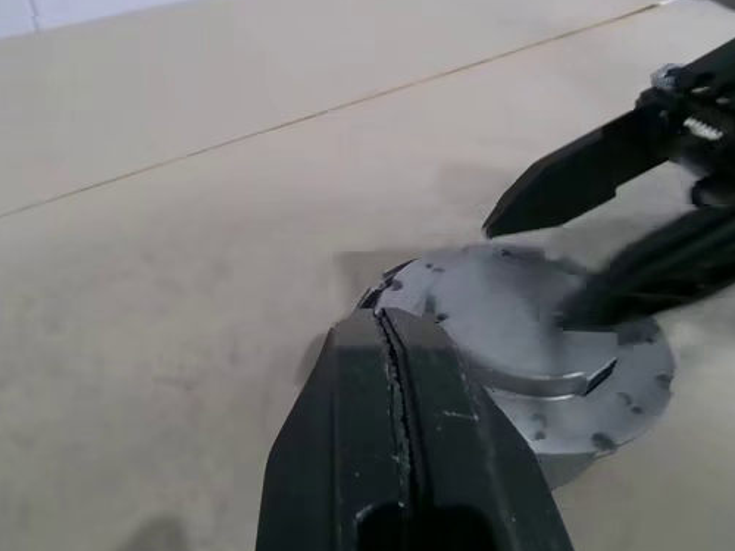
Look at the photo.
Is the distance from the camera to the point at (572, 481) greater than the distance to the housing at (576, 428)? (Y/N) Y.
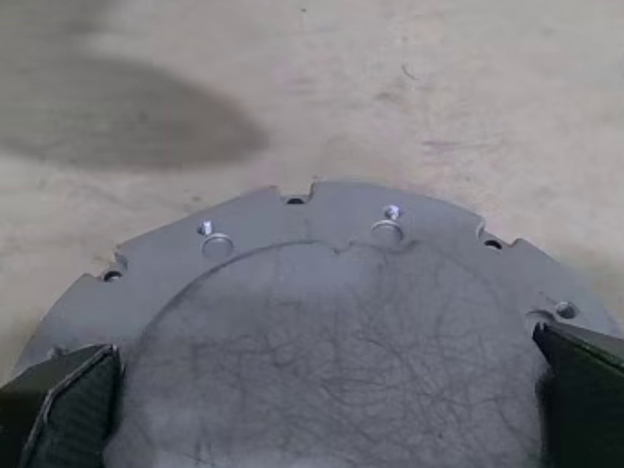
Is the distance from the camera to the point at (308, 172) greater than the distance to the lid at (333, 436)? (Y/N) Y.
